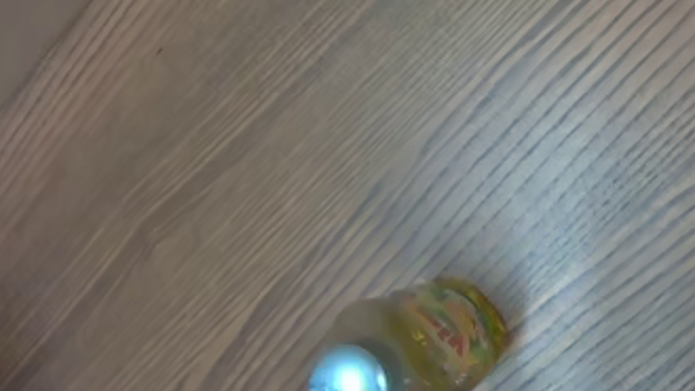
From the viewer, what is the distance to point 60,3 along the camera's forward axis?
0.52 meters

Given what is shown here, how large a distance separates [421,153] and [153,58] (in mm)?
210

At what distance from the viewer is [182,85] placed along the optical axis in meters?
0.49

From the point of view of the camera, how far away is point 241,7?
476 mm

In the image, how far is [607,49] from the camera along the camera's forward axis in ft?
1.23

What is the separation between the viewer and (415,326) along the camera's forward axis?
30.5 cm

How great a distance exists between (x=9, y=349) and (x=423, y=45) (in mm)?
382

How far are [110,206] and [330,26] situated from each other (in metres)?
0.20

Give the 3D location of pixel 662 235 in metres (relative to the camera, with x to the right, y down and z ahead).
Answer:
(0.174, 0.022, 0.358)

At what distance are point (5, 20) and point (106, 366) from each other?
24.7cm

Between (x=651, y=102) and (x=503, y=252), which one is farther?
(x=503, y=252)

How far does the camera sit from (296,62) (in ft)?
1.50

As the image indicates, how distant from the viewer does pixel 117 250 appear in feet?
1.68

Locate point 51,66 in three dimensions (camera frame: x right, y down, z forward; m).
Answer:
(-0.213, -0.095, 0.542)

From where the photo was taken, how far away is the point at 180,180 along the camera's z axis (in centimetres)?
49.1

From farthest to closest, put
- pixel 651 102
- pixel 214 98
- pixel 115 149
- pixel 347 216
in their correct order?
pixel 115 149 → pixel 214 98 → pixel 347 216 → pixel 651 102

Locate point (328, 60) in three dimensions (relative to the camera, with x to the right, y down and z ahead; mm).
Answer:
(-10, -87, 448)

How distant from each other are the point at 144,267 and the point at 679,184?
35.6 centimetres

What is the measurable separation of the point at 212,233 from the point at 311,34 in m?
0.15

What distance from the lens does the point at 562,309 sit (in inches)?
14.94

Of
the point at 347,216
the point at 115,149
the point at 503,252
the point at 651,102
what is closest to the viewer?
the point at 651,102

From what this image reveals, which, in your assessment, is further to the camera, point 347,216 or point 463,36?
point 347,216

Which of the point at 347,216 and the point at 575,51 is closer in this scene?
the point at 575,51
